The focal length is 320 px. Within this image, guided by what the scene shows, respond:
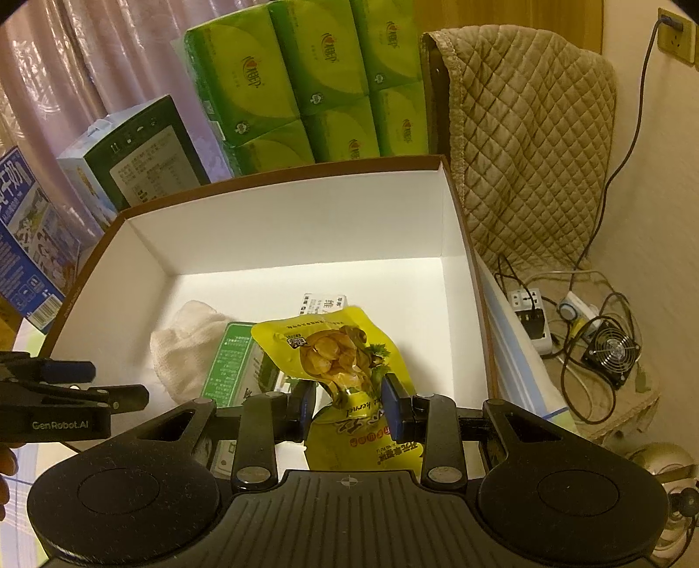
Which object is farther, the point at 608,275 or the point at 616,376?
the point at 608,275

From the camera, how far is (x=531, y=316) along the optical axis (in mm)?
519

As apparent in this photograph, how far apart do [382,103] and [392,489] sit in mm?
382

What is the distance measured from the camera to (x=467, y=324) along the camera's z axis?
0.194m

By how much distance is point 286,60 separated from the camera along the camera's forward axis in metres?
0.246

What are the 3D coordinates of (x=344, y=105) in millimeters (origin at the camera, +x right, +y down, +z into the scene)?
(-4, -213, 307)

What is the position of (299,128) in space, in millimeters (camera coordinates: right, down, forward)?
(-51, -181, 304)

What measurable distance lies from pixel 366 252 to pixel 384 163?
0.341 ft

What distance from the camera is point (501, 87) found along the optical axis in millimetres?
380

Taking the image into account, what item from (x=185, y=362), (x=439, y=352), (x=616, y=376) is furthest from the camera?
(x=616, y=376)

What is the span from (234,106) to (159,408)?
11.88 inches

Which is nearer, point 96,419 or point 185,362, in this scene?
point 96,419

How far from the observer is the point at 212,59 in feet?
0.698

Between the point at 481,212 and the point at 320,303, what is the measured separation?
0.377 metres

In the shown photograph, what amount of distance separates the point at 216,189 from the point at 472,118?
38.2 cm

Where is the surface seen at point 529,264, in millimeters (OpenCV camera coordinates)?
(413, -86, 663)

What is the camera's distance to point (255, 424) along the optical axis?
77 millimetres

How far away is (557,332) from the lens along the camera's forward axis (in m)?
0.570

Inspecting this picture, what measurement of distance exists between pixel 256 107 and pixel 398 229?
184mm

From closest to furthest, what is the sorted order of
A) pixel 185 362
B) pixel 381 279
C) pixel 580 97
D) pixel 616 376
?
pixel 185 362
pixel 381 279
pixel 580 97
pixel 616 376

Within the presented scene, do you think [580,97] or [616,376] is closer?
[580,97]

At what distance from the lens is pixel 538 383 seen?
9.01 inches

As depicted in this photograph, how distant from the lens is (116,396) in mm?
163
